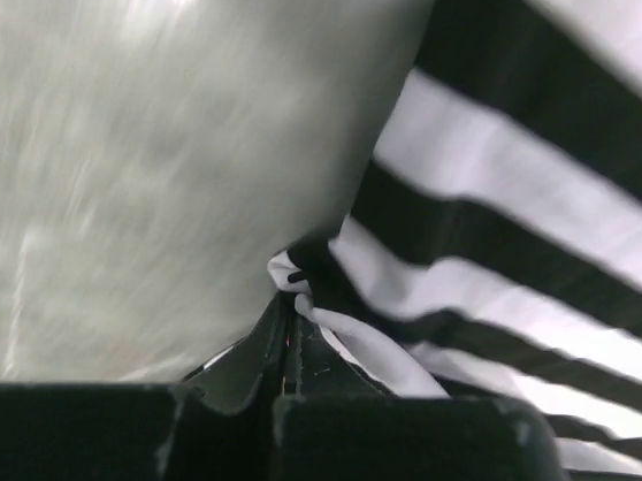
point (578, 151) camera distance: 0.099 m.
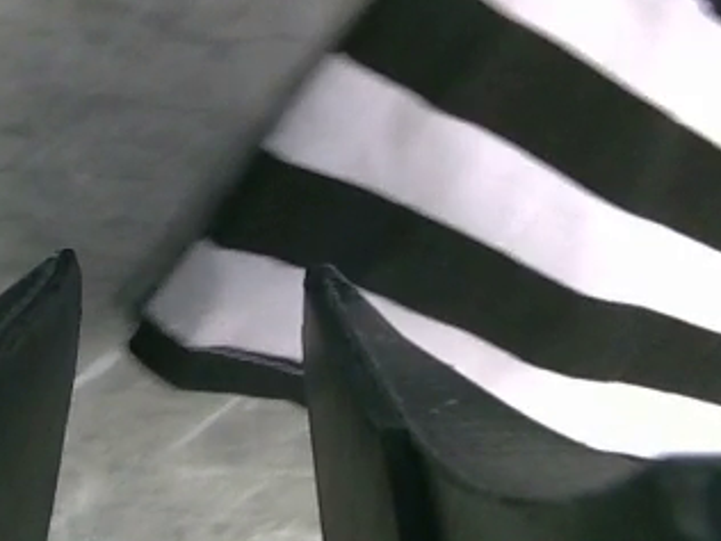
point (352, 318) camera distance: 0.117 m.
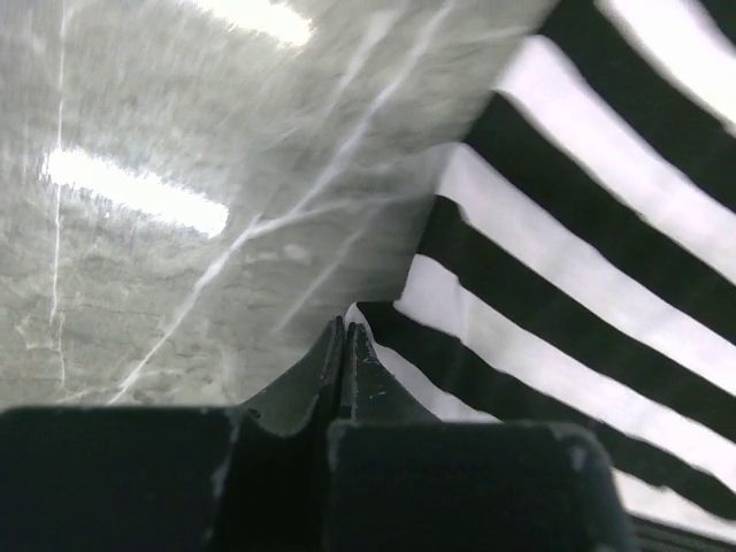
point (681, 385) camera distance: 0.196 m.
